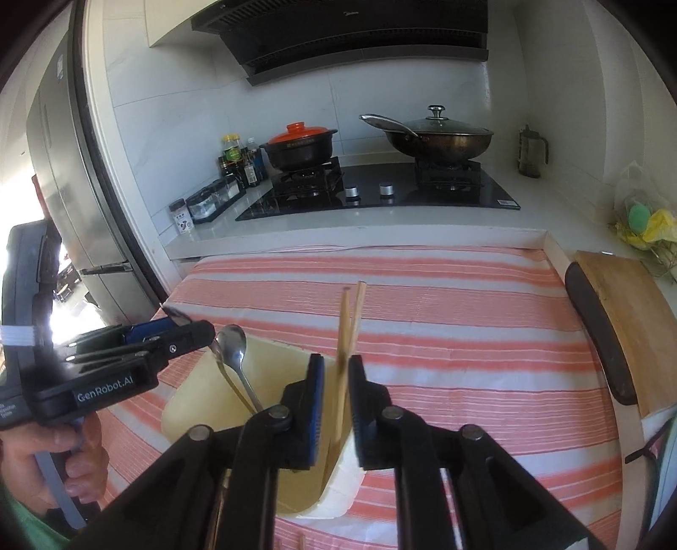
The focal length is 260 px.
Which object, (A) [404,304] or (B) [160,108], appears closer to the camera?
(A) [404,304]

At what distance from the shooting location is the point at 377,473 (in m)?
0.220

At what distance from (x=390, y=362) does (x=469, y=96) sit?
3.231 feet

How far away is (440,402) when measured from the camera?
0.265 metres

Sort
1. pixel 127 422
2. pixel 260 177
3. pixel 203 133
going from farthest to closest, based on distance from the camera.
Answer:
pixel 260 177 → pixel 203 133 → pixel 127 422

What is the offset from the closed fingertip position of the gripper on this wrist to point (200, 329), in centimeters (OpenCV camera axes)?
(-9.3, -1.1, 3.2)

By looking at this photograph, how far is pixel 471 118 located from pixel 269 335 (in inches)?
39.63

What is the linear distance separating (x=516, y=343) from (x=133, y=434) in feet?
1.975

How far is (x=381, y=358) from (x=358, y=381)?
0.246m

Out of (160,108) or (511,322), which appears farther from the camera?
(160,108)

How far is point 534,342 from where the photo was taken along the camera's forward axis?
0.287m

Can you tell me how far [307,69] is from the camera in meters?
0.692

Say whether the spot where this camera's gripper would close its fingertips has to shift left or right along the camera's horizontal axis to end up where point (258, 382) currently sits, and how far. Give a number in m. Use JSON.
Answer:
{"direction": "left", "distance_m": 0.074}

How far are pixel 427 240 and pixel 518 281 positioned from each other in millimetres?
204

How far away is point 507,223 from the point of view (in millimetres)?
443

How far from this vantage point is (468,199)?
1.784 ft

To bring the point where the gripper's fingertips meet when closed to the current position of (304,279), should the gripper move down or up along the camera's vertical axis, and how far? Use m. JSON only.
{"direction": "up", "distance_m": 0.062}

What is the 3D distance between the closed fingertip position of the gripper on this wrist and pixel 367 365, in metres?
0.214

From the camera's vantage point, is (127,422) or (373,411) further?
(127,422)

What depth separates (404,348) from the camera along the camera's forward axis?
0.339m

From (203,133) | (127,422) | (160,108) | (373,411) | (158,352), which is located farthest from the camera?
(203,133)

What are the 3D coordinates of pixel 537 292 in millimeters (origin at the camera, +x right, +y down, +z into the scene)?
(359, 0, 355)

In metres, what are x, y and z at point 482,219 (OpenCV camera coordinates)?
(0.313, -0.154, 0.468)

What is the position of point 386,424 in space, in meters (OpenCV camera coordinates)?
(0.017, 0.043, 0.075)

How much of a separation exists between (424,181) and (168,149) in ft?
2.699

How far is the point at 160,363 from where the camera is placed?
12.2 cm

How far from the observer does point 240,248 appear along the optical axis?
2.038ft
